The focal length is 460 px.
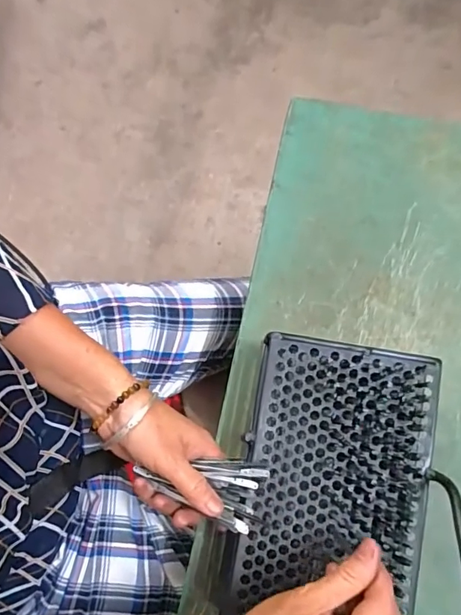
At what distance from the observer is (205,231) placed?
1.165 meters

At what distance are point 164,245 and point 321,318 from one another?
750 millimetres

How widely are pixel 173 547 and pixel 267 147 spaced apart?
1.028 meters

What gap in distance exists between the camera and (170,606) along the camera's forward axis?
0.438 metres

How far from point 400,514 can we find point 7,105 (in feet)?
4.720

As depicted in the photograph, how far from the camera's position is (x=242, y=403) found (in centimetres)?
45.3

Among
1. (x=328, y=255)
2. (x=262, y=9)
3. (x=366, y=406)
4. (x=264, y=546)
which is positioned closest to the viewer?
(x=264, y=546)

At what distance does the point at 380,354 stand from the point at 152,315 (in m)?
0.258

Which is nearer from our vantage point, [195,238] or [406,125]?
[406,125]

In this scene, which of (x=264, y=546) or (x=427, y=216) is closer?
(x=264, y=546)

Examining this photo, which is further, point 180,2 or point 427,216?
point 180,2

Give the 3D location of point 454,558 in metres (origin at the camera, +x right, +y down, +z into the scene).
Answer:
(0.209, 0.240, 0.422)

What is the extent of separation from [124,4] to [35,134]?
468 mm

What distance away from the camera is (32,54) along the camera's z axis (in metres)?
1.387

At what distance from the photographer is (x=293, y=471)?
37.1cm

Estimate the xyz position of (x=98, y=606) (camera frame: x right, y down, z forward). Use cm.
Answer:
(-13.4, 30.7, 41.1)

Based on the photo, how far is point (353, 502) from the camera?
0.363 meters

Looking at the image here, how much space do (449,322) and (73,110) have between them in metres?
1.182

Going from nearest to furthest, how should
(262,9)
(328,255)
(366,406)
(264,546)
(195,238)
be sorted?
1. (264,546)
2. (366,406)
3. (328,255)
4. (195,238)
5. (262,9)

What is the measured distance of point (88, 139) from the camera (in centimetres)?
129.2

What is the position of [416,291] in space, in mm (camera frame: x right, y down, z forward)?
(180, -8, 492)

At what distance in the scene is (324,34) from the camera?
1388 mm

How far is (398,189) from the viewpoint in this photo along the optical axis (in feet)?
1.743
